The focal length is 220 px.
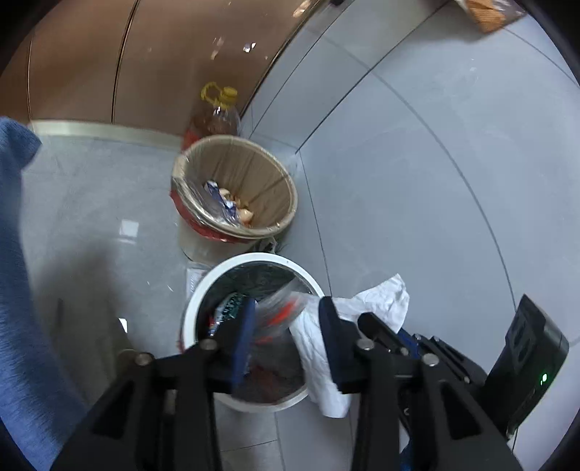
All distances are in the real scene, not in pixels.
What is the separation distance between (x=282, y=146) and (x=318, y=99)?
170 millimetres

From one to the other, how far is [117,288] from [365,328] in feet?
1.870

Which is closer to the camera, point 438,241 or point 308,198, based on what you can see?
point 438,241

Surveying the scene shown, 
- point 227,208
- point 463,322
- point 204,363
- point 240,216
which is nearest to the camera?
point 204,363

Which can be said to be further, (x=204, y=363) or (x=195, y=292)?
(x=195, y=292)

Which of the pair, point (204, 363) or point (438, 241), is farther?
point (438, 241)

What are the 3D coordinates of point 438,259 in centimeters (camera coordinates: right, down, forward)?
(19.5, 2.0, 23.8)

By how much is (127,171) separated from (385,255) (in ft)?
2.514

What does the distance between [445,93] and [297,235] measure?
0.442 m

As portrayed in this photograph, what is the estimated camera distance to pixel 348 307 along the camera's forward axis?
0.171 meters

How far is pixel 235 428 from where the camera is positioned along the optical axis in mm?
419

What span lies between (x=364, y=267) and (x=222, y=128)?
51.7 centimetres

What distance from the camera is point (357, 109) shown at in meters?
0.392

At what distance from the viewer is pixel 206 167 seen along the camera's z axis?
505 mm

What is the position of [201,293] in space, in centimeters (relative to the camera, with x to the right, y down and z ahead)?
(-11.0, 6.3, 26.5)

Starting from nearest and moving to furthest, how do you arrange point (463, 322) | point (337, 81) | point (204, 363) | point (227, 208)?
point (204, 363)
point (463, 322)
point (337, 81)
point (227, 208)

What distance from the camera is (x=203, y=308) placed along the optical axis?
0.301m

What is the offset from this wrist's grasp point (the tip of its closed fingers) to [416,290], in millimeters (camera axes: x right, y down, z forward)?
(176, 28, 130)

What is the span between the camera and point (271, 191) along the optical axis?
22.29 inches

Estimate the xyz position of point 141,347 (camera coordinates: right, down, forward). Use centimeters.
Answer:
(-35.3, 25.2, 41.3)

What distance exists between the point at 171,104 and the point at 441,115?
700mm

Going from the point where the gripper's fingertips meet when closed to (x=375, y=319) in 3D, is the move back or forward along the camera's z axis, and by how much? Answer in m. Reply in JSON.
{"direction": "forward", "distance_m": 0.021}

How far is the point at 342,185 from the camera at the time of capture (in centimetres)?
41.8

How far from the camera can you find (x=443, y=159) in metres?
0.235

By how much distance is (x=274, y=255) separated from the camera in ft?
1.146

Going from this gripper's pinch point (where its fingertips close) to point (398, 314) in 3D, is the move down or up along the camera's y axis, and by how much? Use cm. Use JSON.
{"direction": "down", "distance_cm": 2.1}

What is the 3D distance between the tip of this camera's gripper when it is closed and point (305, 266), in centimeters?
36.0
